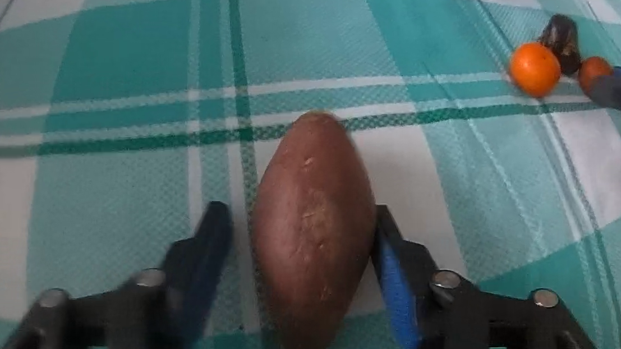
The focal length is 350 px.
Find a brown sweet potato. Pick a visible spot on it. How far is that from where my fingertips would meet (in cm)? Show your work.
Where the fingertips would meet: at (295, 213), depth ≈ 13.1 cm
Brown sweet potato: at (314, 209), depth ≈ 9.6 cm
Ahead = object depth − fingertip depth = 9.6 − 13.1 = -3.5 cm
Right of the fingertips ≈ 0.5 cm
Down from the fingertips ≈ -1.1 cm
Total distance = √(ahead² + right² + down²) = √((-3.5)² + 0.5² + (-1.1)²) = 3.7 cm
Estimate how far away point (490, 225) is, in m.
0.129
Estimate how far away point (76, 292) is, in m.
0.102
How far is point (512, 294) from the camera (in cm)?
11.2
